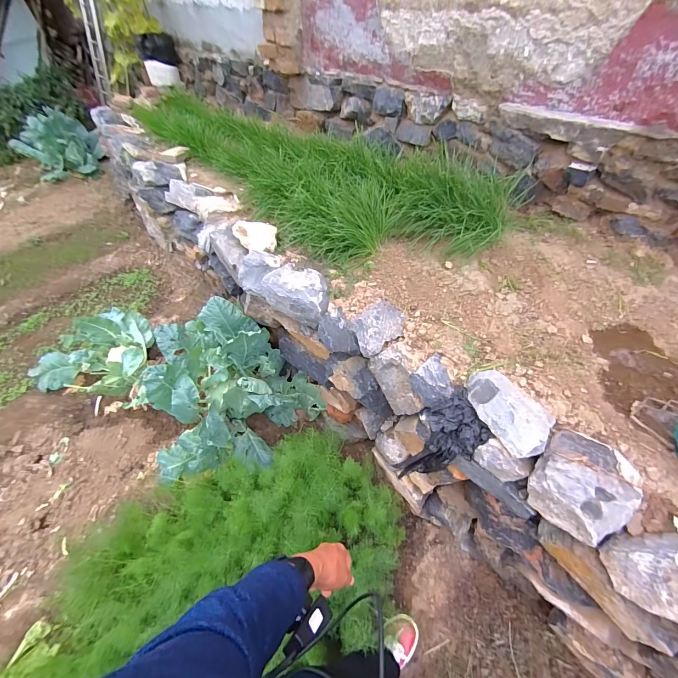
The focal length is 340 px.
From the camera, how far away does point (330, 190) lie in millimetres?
1318

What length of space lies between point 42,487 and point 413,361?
1.565 meters

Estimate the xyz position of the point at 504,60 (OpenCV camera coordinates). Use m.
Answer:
(0.573, -0.966, 1.163)

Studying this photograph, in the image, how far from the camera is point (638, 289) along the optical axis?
106.6cm

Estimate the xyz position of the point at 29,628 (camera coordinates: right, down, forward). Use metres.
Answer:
(-0.971, 0.909, 1.053)

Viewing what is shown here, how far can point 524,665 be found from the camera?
0.986 meters

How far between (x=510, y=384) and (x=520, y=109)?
1.019 meters

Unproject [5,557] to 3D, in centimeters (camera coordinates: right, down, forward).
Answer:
(-119.9, 78.5, 120.8)

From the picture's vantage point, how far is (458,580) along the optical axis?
1.097 m

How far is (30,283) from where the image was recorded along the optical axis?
6.982 ft

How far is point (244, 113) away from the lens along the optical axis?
2.100 metres

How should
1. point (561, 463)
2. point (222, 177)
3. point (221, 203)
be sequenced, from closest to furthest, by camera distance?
1. point (561, 463)
2. point (221, 203)
3. point (222, 177)

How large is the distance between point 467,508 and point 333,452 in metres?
0.467

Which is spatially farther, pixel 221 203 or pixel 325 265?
pixel 221 203

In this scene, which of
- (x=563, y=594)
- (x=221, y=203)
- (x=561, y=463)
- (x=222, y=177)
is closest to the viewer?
(x=561, y=463)

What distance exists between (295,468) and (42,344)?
1.707 metres

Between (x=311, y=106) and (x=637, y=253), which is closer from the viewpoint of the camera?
(x=637, y=253)

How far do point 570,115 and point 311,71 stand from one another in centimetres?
127.4

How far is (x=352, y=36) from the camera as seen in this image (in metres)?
1.490

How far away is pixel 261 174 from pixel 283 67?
2.519 feet

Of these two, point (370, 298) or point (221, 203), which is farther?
point (221, 203)

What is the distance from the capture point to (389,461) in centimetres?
113.4

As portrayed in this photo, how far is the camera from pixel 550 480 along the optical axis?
700mm
